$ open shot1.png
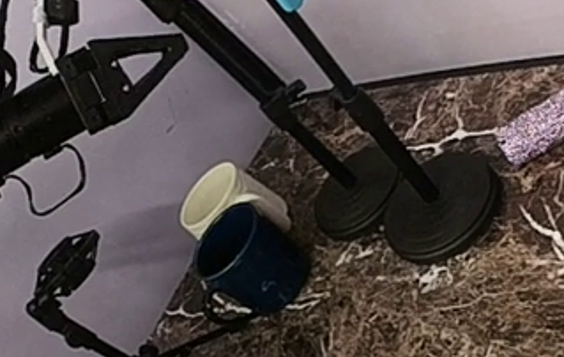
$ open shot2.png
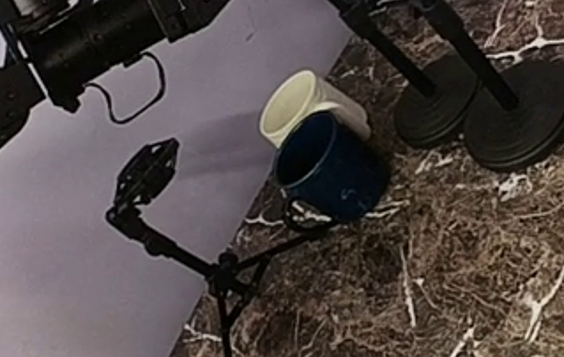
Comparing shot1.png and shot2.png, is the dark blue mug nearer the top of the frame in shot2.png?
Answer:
yes
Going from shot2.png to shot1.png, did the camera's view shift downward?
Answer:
no
